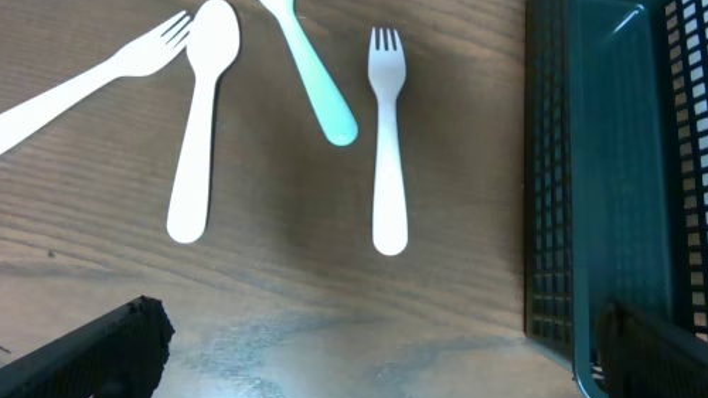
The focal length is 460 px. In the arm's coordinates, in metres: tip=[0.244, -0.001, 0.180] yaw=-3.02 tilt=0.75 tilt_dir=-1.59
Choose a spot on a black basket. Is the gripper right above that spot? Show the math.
Black basket: pixel (667, 227)
Where the gripper would land: (331, 306)
Gap right in the image ≈ 0.227 m
Gap up in the image ≈ 0.053 m
Image right, in the arm's axes = (cos(yaw), sin(yaw)) = (cos(-3.02), sin(-3.02)) = (-0.993, -0.121)
Image up, in the arm's axes = (-sin(yaw), cos(yaw)) = (0.121, -0.993)
Move = gap right · image right + gap up · image up = 0.227 · (-0.993, -0.121) + 0.053 · (0.121, -0.993) = (-0.219, -0.080) m
New position = tip + move = (0.244, -0.001) + (-0.219, -0.080) = (0.025, -0.081) m
Length of the move = √((-0.219)² + (-0.080)²) = 0.233 m
Lined up (within 0.02 m)? 0.233 ≥ 0.02, so no
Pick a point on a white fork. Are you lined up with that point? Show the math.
White fork: pixel (384, 54)
Where the gripper would land: (331, 306)
Gap right in the image ≈ 0.030 m
Gap up in the image ≈ 0.170 m
Image right, in the arm's axes = (cos(yaw), sin(yaw)) = (cos(-3.02), sin(-3.02)) = (-0.993, -0.121)
Image up, in the arm's axes = (-sin(yaw), cos(yaw)) = (0.121, -0.993)
Move = gap right · image right + gap up · image up = 0.030 · (-0.993, -0.121) + 0.170 · (0.121, -0.993) = (-0.009, -0.172) m
New position = tip + move = (0.244, -0.001) + (-0.009, -0.172) = (0.235, -0.173) m
Length of the move = √((-0.009)² + (-0.172)²) = 0.172 m
Lined up (within 0.02 m)? 0.172 ≥ 0.02, so no
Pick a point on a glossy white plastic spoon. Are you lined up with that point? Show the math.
Glossy white plastic spoon: pixel (214, 40)
Where the gripper would land: (331, 306)
Gap right in the image ≈ -0.086 m
Gap up in the image ≈ 0.171 m
Image right, in the arm's axes = (cos(yaw), sin(yaw)) = (cos(-3.02), sin(-3.02)) = (-0.993, -0.121)
Image up, in the arm's axes = (-sin(yaw), cos(yaw)) = (0.121, -0.993)
Move = gap right · image right + gap up · image up = -0.086 · (-0.993, -0.121) + 0.171 · (0.121, -0.993) = (0.106, -0.159) m
New position = tip + move = (0.244, -0.001) + (0.106, -0.159) = (0.350, -0.160) m
Length of the move = √(0.106² + (-0.159)²) = 0.191 m
Lined up (within 0.02 m)? 0.191 ≥ 0.02, so no
